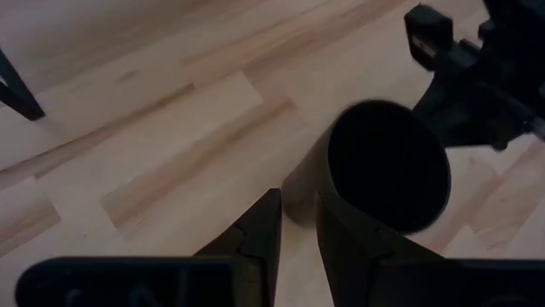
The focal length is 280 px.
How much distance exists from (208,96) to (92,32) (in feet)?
0.426

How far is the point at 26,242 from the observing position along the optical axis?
0.221 m

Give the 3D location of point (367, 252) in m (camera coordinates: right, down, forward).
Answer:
(0.021, 0.021, 0.061)

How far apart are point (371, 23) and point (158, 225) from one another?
1.118 feet

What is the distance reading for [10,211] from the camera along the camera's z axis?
0.736 feet

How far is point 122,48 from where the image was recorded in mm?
281

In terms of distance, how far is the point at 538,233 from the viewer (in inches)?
12.73

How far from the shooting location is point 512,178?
1.109 ft

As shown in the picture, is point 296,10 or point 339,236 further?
point 296,10

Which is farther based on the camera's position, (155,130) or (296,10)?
(296,10)

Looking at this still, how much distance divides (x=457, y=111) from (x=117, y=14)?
12.77 inches

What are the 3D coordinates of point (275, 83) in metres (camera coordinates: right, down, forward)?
(0.004, -0.076, 0.307)

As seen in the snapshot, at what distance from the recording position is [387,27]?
0.364m

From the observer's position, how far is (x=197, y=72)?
291 millimetres

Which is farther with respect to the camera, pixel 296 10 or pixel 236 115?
pixel 296 10

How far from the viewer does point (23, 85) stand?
25.2 cm

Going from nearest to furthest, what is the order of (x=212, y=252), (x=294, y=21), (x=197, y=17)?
(x=212, y=252) → (x=197, y=17) → (x=294, y=21)

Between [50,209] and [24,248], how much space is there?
1.28 inches

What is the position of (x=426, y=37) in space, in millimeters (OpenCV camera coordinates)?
(130, -98, 238)

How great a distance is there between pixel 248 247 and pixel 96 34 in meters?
0.307

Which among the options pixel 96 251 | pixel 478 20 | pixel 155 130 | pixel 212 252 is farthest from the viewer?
pixel 478 20

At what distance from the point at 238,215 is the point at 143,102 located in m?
0.140

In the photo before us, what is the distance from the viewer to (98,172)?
246mm
